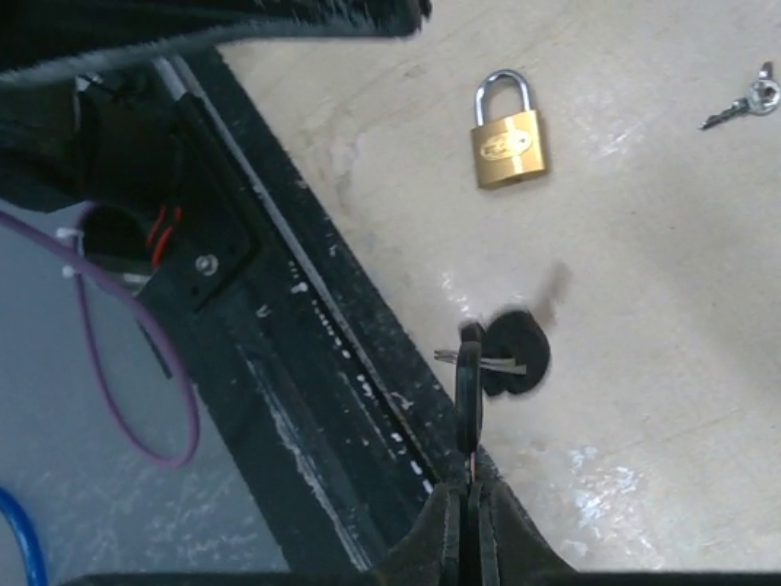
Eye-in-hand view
Query: Looking from the camera, on which side of the small silver key at 758,102 would you fail to find the brass padlock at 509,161, left or right?
Result: right
Query: If the small silver key at 758,102 were shoved sideways into the brass padlock, which side of the small silver key at 758,102 would take the hit, right or left, as the camera sees it?
Result: left
